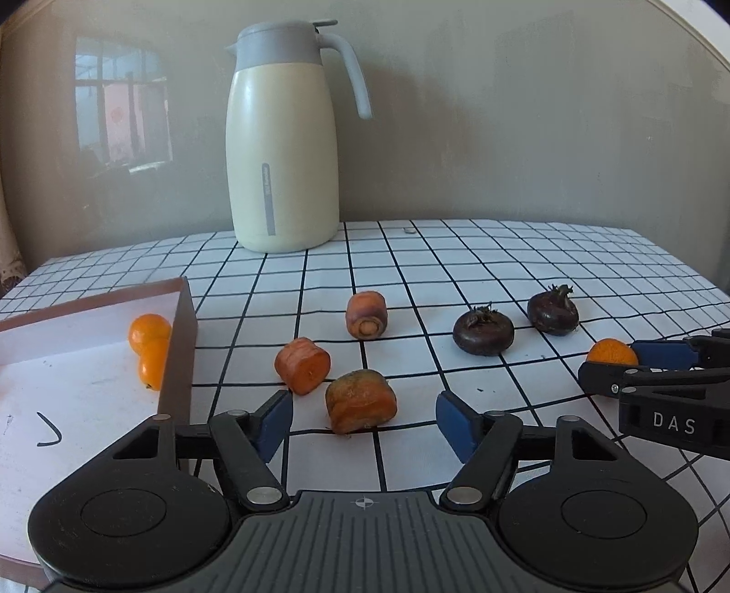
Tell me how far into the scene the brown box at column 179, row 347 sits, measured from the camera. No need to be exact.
18 cm
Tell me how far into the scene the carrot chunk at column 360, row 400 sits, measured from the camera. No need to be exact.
16 cm
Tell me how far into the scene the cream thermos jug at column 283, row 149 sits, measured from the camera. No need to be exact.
32 cm
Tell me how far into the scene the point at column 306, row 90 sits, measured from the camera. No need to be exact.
30 cm
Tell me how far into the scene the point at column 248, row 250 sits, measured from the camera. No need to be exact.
39 cm
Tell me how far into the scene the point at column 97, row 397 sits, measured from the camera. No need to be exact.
18 cm
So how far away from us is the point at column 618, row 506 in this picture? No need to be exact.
5 cm
